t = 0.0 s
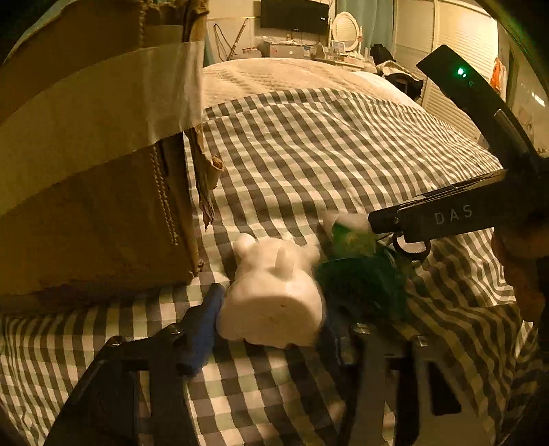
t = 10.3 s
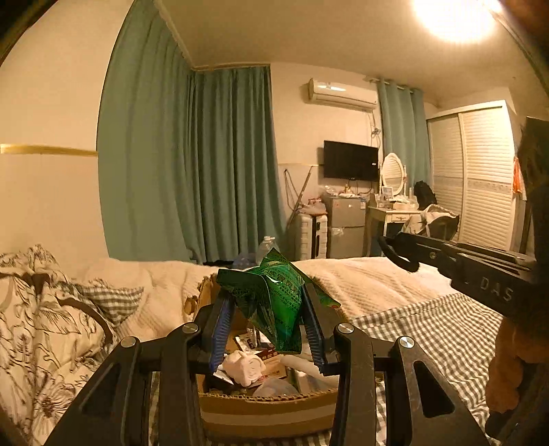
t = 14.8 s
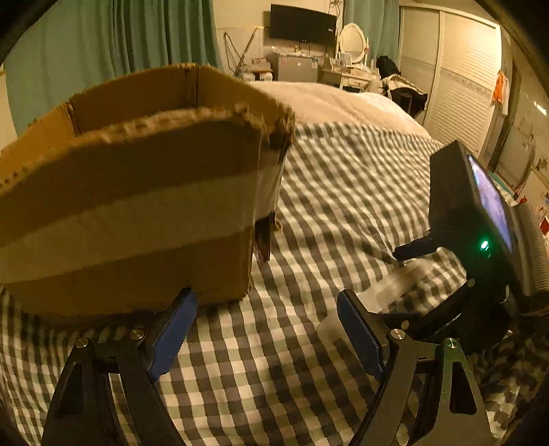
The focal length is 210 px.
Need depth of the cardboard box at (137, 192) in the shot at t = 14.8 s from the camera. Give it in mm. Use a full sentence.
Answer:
Looking through the camera, the cardboard box at (137, 192) in the shot at t = 14.8 s is about 64mm away.
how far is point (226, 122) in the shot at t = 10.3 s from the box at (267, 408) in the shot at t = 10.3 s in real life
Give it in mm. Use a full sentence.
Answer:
A string stretched from the box at (267, 408) in the shot at t = 10.3 s to point (226, 122) in the shot at t = 10.3 s would measure 2521mm.
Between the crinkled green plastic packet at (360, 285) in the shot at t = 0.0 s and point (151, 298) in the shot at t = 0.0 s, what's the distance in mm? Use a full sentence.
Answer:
Taking depth into account, the crinkled green plastic packet at (360, 285) in the shot at t = 0.0 s and point (151, 298) in the shot at t = 0.0 s are 127mm apart.
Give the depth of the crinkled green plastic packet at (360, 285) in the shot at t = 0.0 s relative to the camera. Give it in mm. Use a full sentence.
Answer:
The depth of the crinkled green plastic packet at (360, 285) in the shot at t = 0.0 s is 115mm.
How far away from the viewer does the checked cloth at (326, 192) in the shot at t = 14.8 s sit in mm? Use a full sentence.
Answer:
The range from the camera to the checked cloth at (326, 192) in the shot at t = 14.8 s is 254mm.
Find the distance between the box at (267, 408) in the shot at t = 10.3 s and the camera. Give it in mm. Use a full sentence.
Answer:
The box at (267, 408) in the shot at t = 10.3 s lies at roughly 162mm from the camera.
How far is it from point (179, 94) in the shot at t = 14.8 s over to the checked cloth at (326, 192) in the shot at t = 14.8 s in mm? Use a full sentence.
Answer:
Going straight from point (179, 94) in the shot at t = 14.8 s to the checked cloth at (326, 192) in the shot at t = 14.8 s covers 252mm.
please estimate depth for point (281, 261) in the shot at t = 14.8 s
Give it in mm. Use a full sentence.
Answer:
The camera is separated from point (281, 261) in the shot at t = 14.8 s by 199mm.
